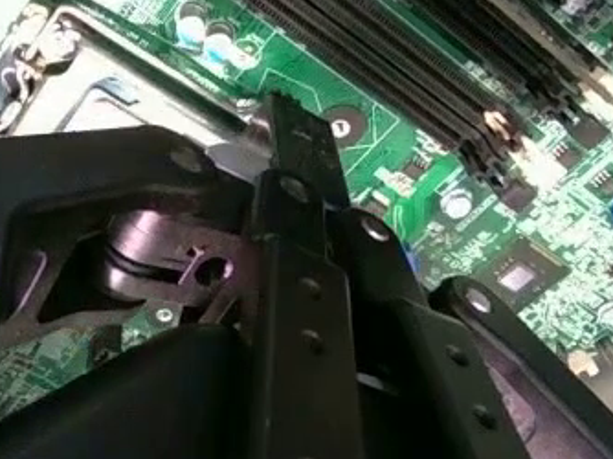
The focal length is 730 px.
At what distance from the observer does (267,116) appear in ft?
0.491

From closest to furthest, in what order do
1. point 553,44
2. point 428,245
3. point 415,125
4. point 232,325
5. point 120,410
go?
1. point 120,410
2. point 232,325
3. point 553,44
4. point 415,125
5. point 428,245

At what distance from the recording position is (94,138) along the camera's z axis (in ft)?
0.352

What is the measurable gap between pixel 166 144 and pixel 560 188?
117 mm

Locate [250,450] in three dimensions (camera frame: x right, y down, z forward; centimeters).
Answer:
(-0.5, 2.1, 7.0)

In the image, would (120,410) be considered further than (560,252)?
No

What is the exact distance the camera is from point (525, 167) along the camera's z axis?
168 mm

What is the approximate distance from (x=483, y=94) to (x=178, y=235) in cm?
8.8

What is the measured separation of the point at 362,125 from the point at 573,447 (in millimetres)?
91

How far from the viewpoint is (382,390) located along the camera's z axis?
0.098 m

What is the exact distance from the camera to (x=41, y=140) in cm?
10.0

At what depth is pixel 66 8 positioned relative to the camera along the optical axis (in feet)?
0.486

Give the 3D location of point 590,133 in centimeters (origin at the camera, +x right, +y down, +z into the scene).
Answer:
(6.2, -2.1, 16.4)

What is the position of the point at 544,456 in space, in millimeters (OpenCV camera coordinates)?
(34, 33, 110)

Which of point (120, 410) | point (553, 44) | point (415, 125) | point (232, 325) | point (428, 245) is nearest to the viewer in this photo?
point (120, 410)

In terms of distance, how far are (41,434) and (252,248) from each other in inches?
1.73

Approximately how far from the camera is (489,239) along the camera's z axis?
202mm

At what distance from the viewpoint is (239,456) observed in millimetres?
70

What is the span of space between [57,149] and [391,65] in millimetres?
86

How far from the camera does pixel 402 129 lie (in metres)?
0.178

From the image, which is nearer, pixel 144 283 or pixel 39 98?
pixel 144 283

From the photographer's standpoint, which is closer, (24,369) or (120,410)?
(120,410)
